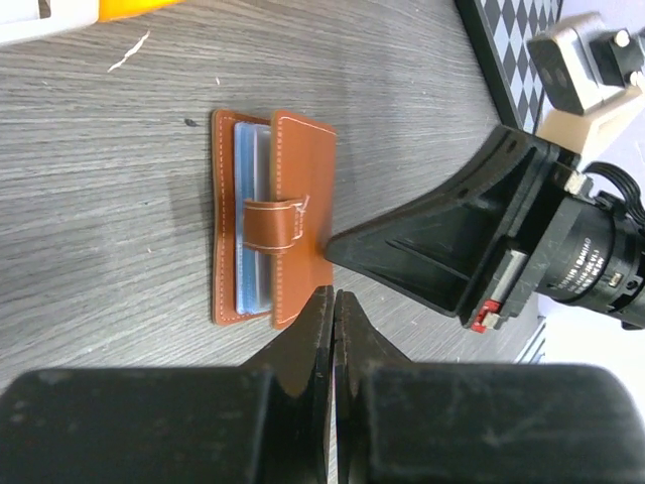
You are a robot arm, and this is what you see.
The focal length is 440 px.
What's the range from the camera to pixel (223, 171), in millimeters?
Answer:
208
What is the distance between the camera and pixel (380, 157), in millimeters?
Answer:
321
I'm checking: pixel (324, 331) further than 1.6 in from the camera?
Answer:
yep
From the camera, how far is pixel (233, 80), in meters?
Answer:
0.215
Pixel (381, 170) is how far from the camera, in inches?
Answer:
12.8
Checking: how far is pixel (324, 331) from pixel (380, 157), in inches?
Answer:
9.4
